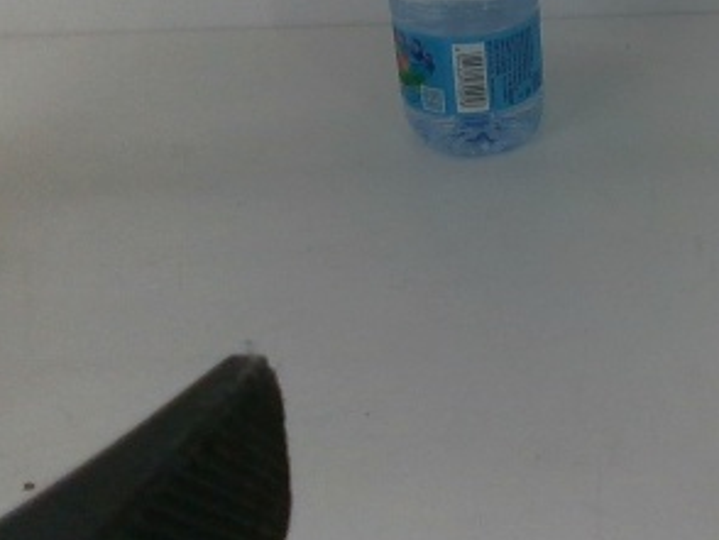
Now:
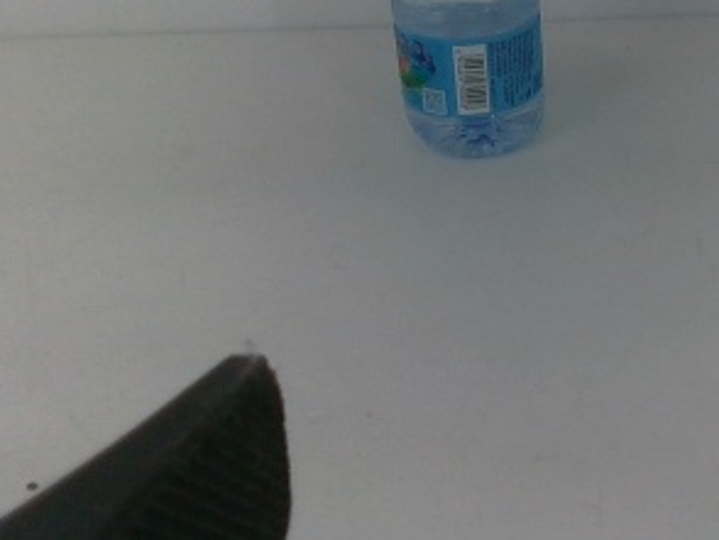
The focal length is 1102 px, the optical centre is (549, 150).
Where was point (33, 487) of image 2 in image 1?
[30, 487]
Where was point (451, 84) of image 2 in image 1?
[449, 82]
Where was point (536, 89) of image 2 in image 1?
[535, 87]
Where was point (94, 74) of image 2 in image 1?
[92, 73]
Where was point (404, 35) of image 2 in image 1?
[403, 33]
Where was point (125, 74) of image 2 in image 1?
[124, 73]
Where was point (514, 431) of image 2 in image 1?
[514, 430]
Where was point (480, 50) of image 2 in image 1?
[479, 47]
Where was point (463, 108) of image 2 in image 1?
[462, 106]
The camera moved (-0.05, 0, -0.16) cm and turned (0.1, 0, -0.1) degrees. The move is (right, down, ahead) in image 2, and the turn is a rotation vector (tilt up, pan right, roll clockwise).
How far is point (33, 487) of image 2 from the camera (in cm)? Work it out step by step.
Same point in image 1: (30, 487)
Lens distortion: small
With the camera's turn undone = (30, 487) rotated by (-0.1, 0, 0.1) degrees = (29, 488)
Parallax in x = 29 − 33 = -4 px, too small to triangulate
Depth ≈ 33.7 cm
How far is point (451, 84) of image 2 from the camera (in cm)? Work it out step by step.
Same point in image 1: (449, 82)
Lens distortion: small
With the camera's turn undone = (449, 82) rotated by (-0.1, 0, 0.1) degrees = (449, 84)
Parallax in x = 449 − 451 = -2 px, too small to triangulate
Depth ≈ 48.1 cm
